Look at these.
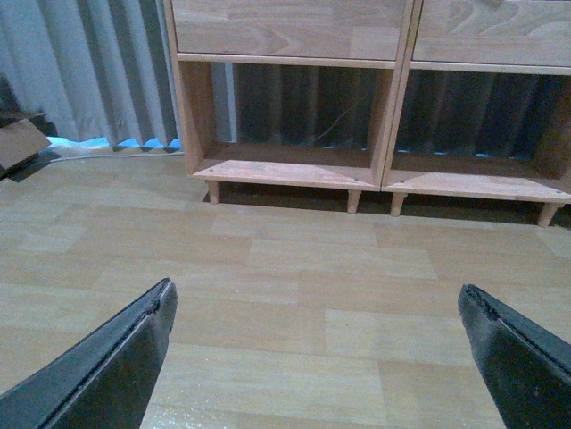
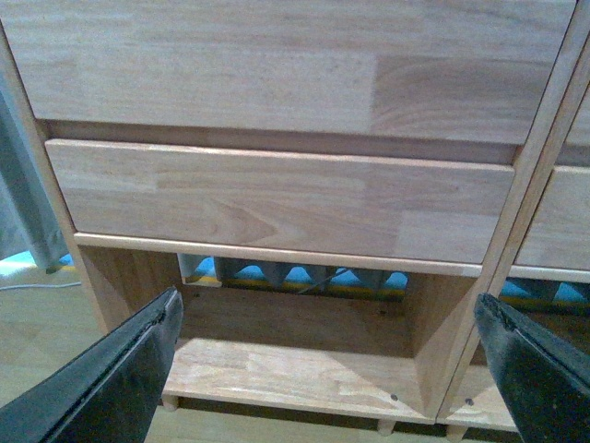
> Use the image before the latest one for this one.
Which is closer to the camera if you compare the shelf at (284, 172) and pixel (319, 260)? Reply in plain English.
It's pixel (319, 260).
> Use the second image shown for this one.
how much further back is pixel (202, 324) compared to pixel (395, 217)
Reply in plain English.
Something like 0.424 m.
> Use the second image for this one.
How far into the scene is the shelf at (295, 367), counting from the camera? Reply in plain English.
It's about 0.765 m away.
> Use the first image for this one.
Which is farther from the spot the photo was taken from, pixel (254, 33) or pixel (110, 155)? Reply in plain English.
I think pixel (110, 155).
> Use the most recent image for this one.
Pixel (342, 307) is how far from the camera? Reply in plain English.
Somewhere near 0.915 m.
